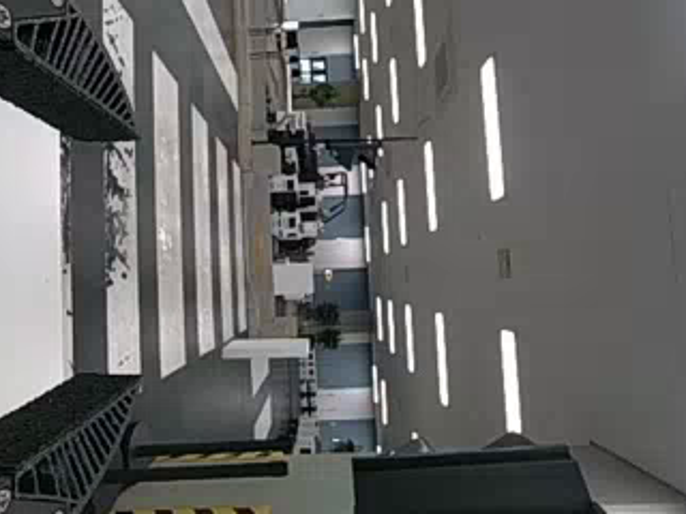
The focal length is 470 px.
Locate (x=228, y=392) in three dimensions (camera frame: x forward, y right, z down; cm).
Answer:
(493.2, -124.1, 146.8)

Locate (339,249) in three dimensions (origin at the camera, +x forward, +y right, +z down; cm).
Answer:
(1320.1, -12.3, -21.3)

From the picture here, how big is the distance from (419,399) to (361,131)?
24.370 ft

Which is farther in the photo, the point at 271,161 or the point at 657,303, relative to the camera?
the point at 271,161

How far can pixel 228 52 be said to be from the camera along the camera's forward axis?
595.8cm

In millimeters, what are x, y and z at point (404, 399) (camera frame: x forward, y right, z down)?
(9548, 1211, 2885)

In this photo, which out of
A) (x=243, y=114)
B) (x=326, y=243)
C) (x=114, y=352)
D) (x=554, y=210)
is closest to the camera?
(x=114, y=352)

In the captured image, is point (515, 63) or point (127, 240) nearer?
point (127, 240)

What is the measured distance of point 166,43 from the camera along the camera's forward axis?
3382 millimetres

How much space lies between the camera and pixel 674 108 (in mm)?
2187

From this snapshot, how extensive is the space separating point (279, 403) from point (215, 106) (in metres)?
6.781

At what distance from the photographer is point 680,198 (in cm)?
217.6

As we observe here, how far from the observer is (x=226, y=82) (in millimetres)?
5721

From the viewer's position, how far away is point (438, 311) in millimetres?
6616

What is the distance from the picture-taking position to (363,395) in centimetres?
1329.8

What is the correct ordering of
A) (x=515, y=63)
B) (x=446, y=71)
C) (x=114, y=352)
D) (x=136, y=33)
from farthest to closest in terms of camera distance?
1. (x=446, y=71)
2. (x=515, y=63)
3. (x=136, y=33)
4. (x=114, y=352)

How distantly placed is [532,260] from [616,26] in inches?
65.53

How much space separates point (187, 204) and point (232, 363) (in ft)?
7.385

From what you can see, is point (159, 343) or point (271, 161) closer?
point (159, 343)

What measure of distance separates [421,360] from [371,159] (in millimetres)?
3416

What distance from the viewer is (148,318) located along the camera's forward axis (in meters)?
2.809

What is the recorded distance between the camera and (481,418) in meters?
4.987

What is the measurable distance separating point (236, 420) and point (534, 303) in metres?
3.501
